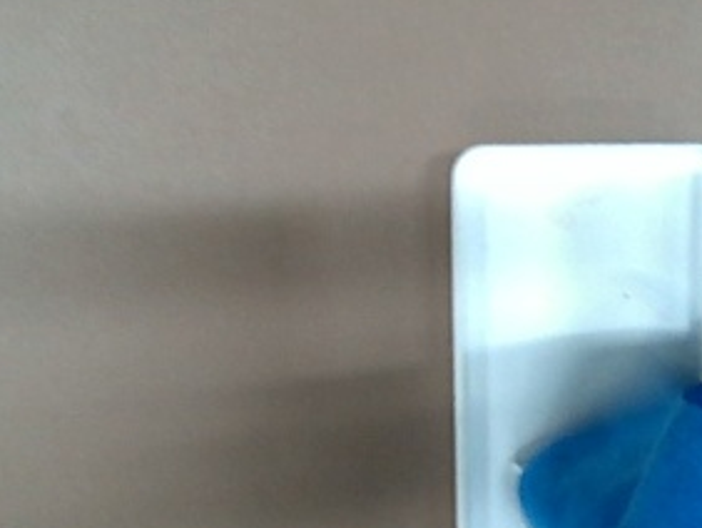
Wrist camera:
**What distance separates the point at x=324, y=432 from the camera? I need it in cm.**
34.6cm

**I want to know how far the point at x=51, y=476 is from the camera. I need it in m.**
0.328m

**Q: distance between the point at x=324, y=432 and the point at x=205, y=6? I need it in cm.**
15.1cm

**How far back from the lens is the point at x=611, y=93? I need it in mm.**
360mm

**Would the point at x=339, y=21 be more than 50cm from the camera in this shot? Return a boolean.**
False

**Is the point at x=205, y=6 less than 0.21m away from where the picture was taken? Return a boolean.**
False

